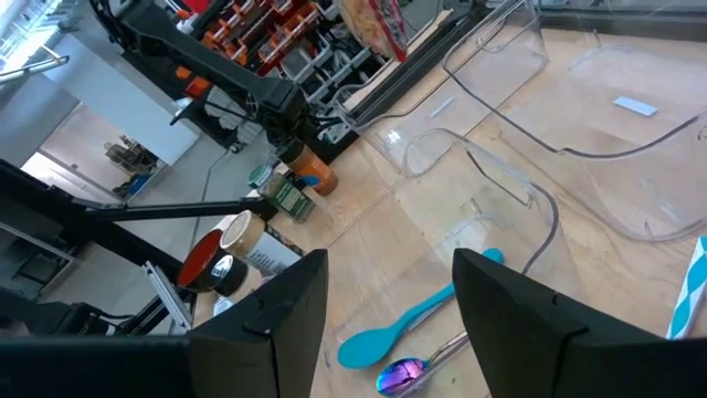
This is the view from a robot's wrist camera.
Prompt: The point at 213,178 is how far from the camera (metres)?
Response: 4.355 metres

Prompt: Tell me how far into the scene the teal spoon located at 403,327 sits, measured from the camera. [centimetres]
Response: 32.7 centimetres

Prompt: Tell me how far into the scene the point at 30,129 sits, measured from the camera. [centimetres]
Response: 417.6 centimetres

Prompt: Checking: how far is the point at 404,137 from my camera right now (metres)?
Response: 0.544 metres

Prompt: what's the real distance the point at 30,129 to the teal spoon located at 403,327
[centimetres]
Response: 556.3 centimetres

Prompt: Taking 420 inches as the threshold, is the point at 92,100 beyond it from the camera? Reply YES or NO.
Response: NO

